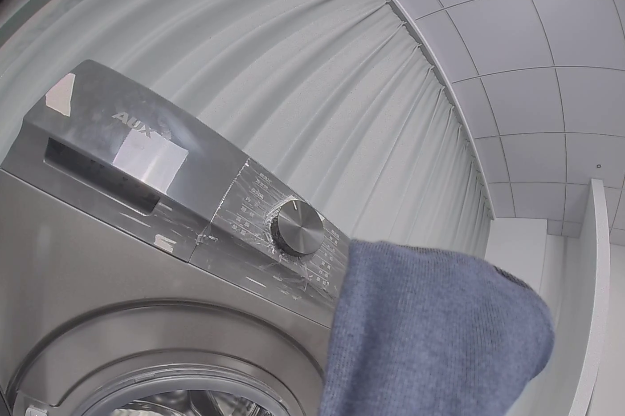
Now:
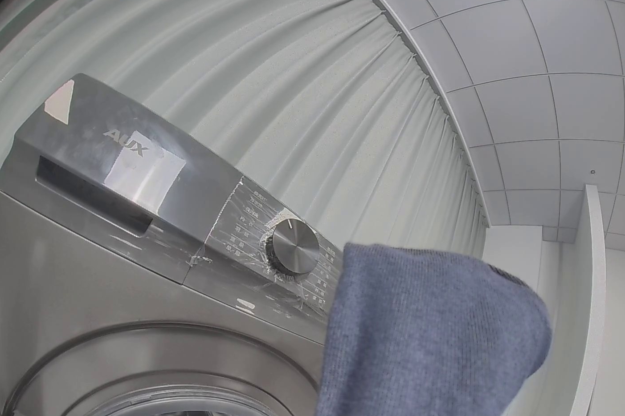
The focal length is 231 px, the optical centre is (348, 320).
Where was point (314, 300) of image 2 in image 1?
[318, 281]
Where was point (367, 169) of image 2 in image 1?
[371, 159]
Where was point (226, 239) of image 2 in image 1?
[232, 218]
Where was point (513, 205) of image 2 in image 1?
[518, 198]
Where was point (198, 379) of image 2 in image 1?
[202, 358]
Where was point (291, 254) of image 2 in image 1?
[296, 235]
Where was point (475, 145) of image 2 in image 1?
[480, 136]
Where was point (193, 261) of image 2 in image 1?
[199, 239]
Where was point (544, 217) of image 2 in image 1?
[549, 211]
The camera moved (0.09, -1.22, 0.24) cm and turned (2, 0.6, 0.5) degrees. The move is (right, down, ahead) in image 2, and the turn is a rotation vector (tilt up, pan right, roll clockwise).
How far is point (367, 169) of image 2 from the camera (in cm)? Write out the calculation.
Same point in image 1: (371, 159)
Lens distortion: too large to triangulate
Depth by eye ≈ 102.9 cm
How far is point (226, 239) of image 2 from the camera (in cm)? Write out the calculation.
Same point in image 1: (232, 218)
Lens distortion: too large to triangulate
Depth by eye ≈ 18.6 cm
